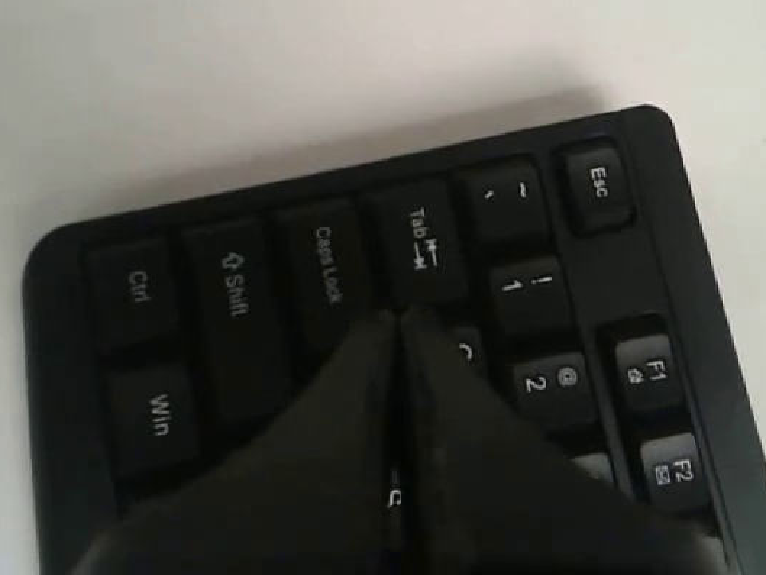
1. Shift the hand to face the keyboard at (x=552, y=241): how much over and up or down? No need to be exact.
right: 3 cm, up: 2 cm
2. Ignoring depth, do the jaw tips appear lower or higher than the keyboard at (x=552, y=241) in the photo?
lower
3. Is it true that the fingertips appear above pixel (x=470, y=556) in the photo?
yes
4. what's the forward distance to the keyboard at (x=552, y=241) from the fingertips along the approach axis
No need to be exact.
3 cm
